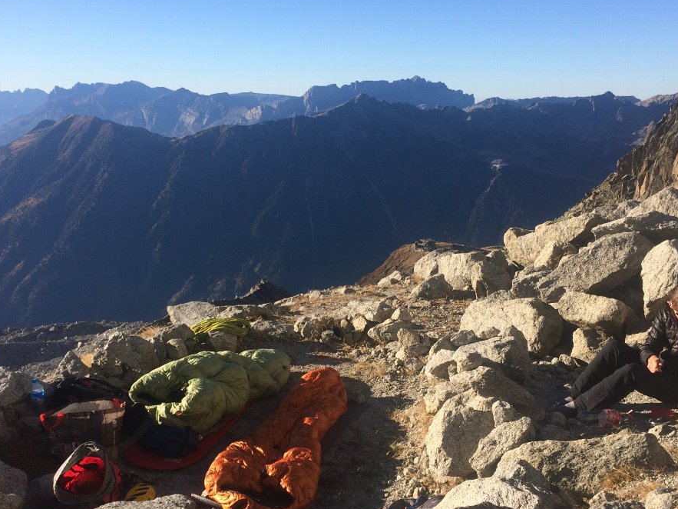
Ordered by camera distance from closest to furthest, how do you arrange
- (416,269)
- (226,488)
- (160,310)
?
(226,488) < (416,269) < (160,310)

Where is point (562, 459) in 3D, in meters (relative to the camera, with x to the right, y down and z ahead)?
(1.65, 1.52, 3.80)

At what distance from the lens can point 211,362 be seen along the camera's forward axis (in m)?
6.61

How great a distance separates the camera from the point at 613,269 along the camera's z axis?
21.4ft

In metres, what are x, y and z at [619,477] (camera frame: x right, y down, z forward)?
(1.93, 1.53, 3.52)

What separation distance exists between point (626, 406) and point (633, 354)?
51 cm

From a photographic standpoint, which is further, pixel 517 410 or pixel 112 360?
pixel 112 360

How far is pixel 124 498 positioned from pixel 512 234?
8.45 m

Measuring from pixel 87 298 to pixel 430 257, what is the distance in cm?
7734

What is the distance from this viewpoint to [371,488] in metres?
4.82

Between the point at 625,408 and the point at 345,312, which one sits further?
the point at 345,312

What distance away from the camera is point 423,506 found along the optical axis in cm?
406

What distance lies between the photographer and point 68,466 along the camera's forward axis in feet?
14.5

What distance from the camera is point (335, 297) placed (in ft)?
40.5

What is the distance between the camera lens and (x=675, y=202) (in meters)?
8.60

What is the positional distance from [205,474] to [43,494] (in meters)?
1.48

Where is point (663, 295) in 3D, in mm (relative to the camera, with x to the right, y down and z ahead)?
(3674, 471, 5883)

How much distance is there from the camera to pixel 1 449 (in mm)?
5361

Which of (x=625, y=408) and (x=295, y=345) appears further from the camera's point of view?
(x=295, y=345)

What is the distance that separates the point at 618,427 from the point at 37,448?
19.0ft

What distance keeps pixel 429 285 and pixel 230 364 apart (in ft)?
15.1

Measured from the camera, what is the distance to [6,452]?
5.35 meters

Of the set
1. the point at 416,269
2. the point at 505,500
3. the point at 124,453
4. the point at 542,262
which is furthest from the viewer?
the point at 416,269
